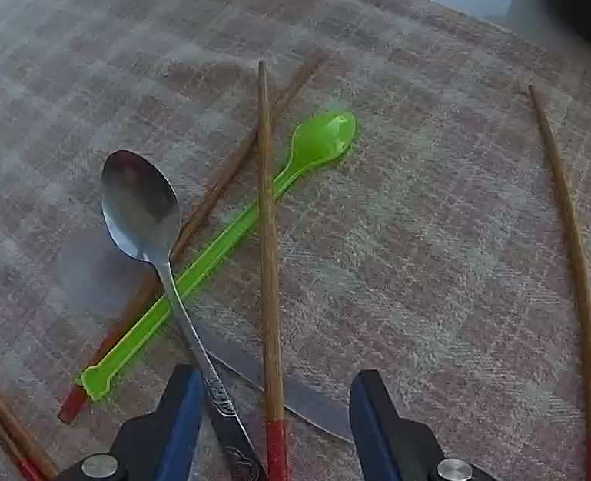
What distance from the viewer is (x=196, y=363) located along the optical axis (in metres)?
0.181

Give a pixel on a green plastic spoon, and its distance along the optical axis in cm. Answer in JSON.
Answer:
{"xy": [320, 140], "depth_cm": 21.4}

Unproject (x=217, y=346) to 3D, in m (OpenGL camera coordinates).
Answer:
(-0.031, -0.042, -0.184)

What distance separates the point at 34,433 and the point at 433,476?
0.580 feet

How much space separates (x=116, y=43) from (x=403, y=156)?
0.638 feet

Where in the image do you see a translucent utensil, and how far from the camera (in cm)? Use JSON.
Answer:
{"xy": [305, 401], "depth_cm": 17.2}

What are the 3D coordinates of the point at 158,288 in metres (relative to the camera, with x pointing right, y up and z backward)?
(-0.058, -0.020, -0.195)

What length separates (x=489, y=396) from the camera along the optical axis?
6.51 inches

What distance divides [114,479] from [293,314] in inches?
4.83

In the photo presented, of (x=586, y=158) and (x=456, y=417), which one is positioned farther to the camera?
(x=586, y=158)

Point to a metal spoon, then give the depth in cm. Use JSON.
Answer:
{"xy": [144, 205], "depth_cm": 19.2}

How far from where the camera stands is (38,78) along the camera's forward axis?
269 mm

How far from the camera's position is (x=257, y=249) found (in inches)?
7.89

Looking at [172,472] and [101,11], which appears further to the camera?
[101,11]

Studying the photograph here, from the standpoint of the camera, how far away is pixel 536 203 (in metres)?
0.196

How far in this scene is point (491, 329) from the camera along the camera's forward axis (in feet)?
0.578

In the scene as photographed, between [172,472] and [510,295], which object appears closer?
[172,472]

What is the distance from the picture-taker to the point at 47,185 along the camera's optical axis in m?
0.229

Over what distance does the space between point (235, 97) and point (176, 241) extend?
0.087 m

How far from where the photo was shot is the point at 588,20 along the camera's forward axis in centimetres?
22.5

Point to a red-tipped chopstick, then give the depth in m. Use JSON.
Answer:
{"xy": [268, 258], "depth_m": 0.195}
